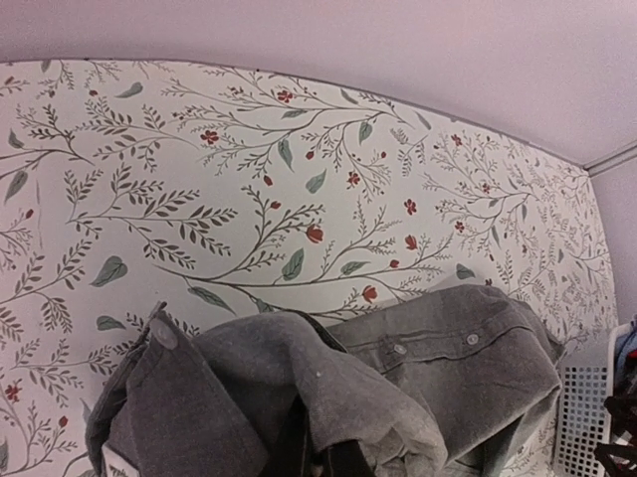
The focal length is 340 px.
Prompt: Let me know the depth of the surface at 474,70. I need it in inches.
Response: Around 13.7 in

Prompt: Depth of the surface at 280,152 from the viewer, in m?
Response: Around 0.306 m

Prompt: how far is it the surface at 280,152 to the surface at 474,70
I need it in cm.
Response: Around 26.0 cm

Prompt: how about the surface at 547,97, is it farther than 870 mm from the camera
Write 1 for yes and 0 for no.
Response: 0

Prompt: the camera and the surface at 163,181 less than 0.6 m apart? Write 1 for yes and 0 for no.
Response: 1

